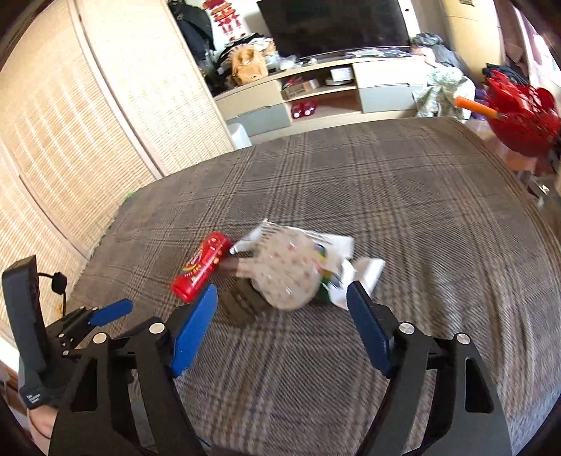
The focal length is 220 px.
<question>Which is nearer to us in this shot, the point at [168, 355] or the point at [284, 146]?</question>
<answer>Pretty sure it's the point at [168, 355].</answer>
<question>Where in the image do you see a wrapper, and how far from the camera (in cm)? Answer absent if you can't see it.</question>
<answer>[287, 272], 18.3 centimeters</answer>
